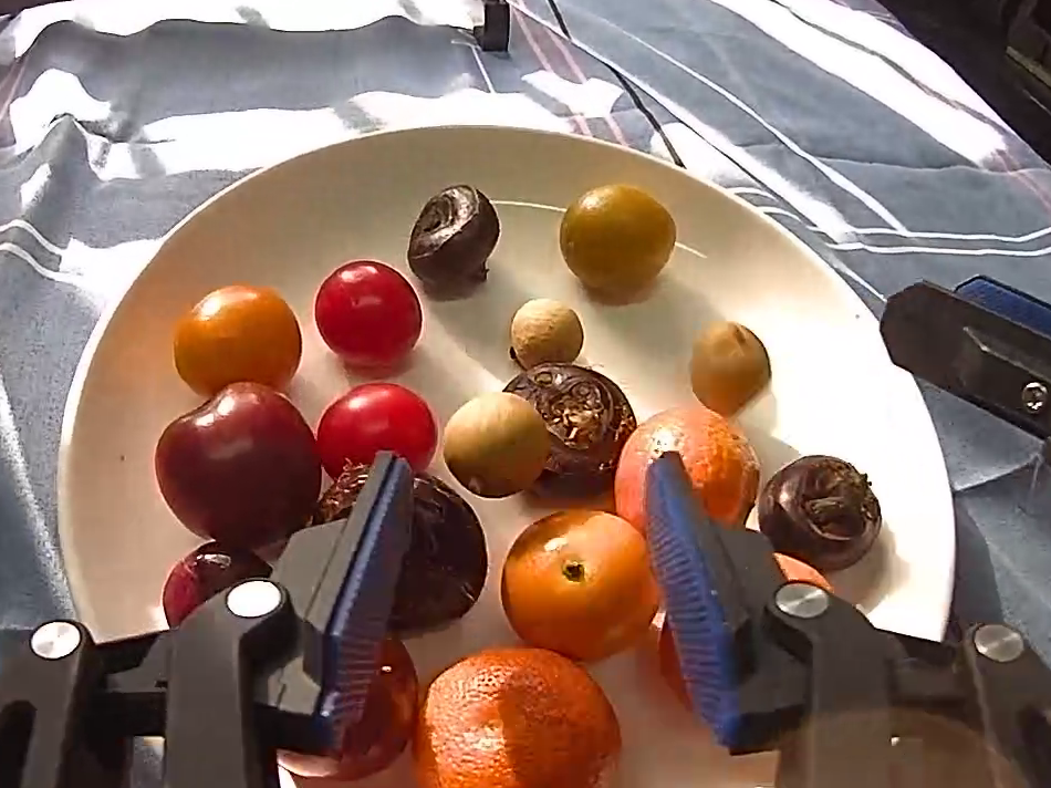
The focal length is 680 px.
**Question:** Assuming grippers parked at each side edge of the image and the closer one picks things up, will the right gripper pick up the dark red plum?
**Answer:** no

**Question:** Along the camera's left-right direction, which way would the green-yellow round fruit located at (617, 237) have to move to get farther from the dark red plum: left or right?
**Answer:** right

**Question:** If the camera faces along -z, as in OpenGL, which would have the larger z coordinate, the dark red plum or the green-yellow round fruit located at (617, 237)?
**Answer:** the dark red plum

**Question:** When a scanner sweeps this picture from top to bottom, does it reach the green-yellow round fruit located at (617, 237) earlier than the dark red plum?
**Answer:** yes

